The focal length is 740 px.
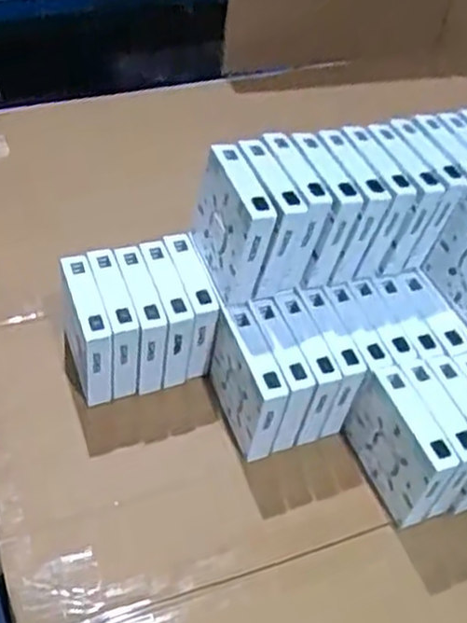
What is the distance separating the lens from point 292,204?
1.697 ft

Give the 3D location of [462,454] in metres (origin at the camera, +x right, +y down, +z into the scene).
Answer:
(0.152, 0.095, 0.502)

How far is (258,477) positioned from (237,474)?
0.017m

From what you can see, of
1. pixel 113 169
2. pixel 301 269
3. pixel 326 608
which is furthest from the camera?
pixel 113 169

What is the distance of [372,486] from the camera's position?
57.5cm

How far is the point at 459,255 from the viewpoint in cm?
58.0

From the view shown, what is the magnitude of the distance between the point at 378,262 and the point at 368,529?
204 millimetres

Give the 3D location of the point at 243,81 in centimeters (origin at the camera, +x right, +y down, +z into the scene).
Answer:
(1.3, -29.4, 94.5)

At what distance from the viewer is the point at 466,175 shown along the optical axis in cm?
56.2

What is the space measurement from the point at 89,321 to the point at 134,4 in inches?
52.80

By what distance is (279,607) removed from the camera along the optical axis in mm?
509

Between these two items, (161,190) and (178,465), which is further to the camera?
(161,190)

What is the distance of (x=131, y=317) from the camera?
0.545 meters

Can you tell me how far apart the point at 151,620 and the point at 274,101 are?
0.659 metres

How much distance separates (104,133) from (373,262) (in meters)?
0.454

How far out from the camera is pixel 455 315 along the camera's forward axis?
22.90 inches

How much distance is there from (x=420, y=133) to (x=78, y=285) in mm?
295

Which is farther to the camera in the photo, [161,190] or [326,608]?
[161,190]

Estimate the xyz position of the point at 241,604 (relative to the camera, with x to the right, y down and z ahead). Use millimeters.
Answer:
(5, 200, 507)

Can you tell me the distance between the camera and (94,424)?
575 millimetres

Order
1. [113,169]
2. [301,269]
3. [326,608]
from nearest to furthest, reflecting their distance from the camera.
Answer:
[326,608]
[301,269]
[113,169]

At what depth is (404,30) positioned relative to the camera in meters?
1.013
